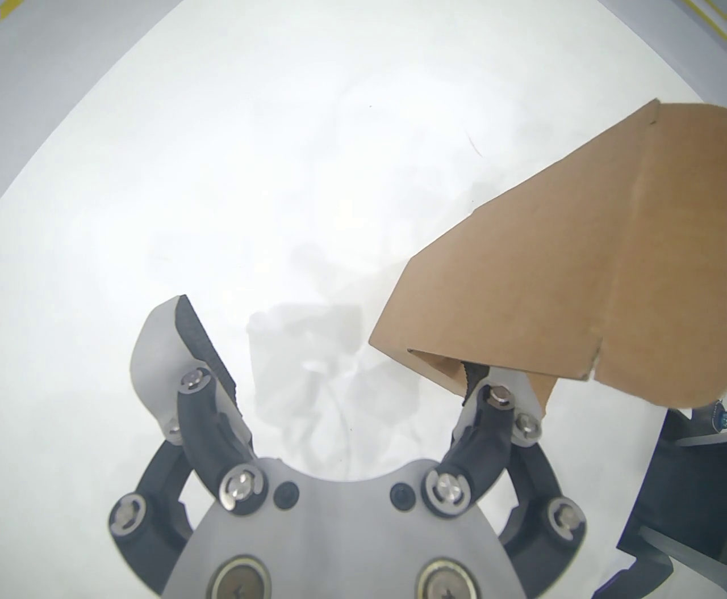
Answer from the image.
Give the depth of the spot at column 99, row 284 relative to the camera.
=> About 7 inches from the camera.
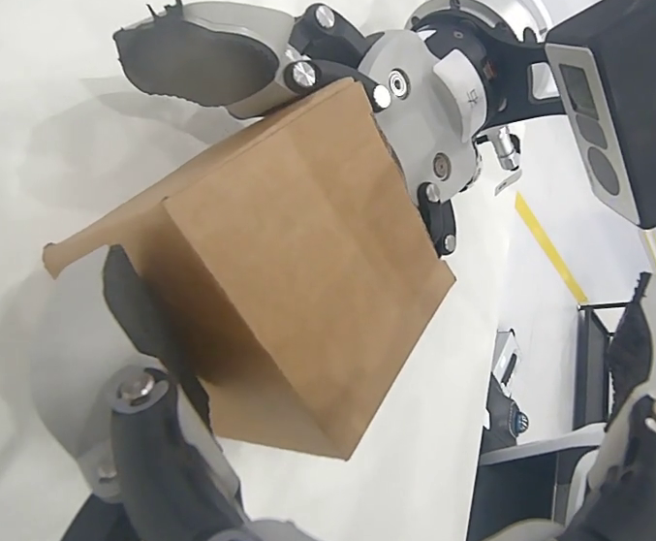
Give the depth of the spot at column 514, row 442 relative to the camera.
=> About 33 inches from the camera.
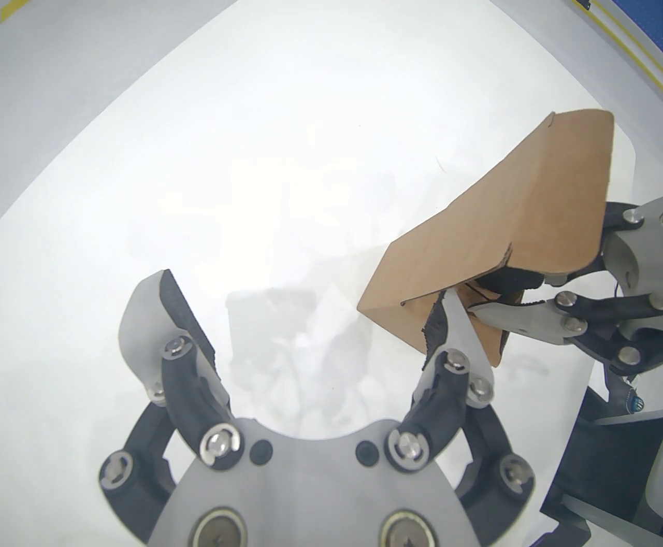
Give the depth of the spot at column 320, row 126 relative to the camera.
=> About 10 inches from the camera.
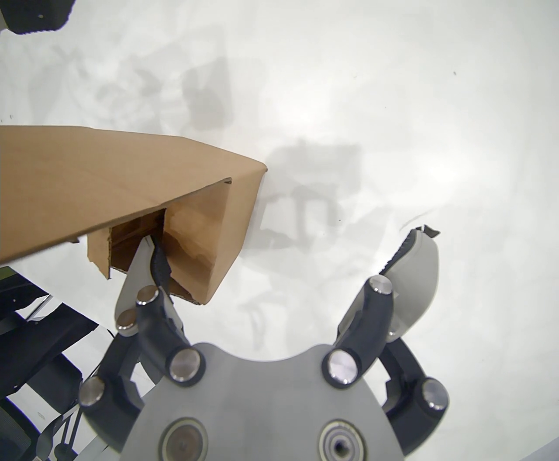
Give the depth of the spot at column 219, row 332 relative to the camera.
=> About 10 inches from the camera.
